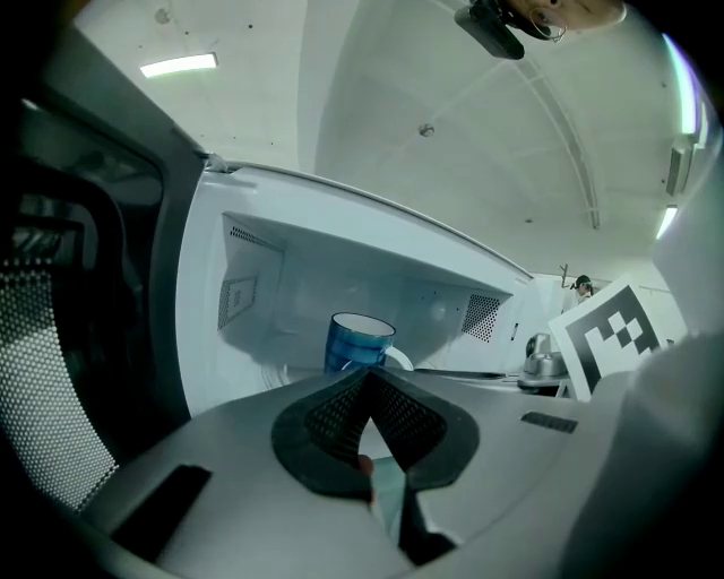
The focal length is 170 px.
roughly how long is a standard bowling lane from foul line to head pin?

About 18.3 m (60 ft)

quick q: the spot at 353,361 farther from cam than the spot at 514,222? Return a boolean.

False

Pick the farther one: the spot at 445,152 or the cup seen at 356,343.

The spot at 445,152

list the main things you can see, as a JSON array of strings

["microwave with open door", "mug", "gripper fingers", "black and white fiducial marker", "ceiling lights", "metallic appliance in the background", "part of a person's head at the top edge"]

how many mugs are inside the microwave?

There is one mug in the microwave.

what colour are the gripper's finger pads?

The finger pads are black.

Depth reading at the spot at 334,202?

Approximately 9.7 cm

